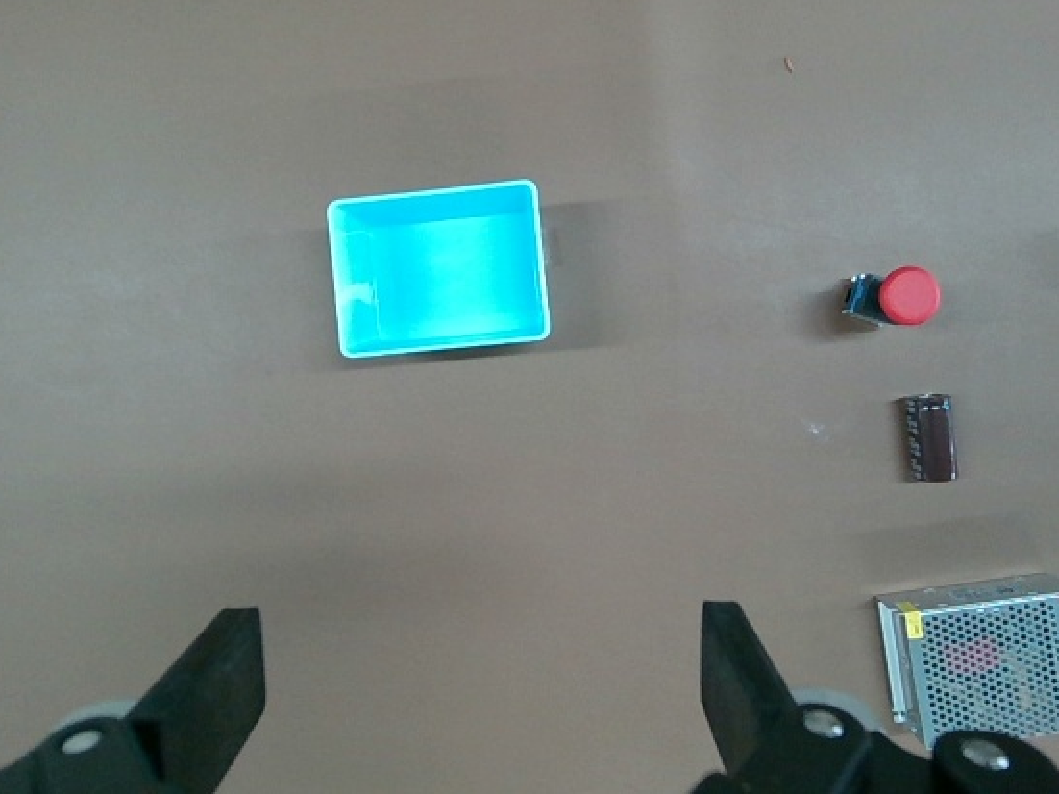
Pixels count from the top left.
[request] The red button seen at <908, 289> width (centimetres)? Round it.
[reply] 4 cm
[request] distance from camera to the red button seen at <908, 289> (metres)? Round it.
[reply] 0.48 m
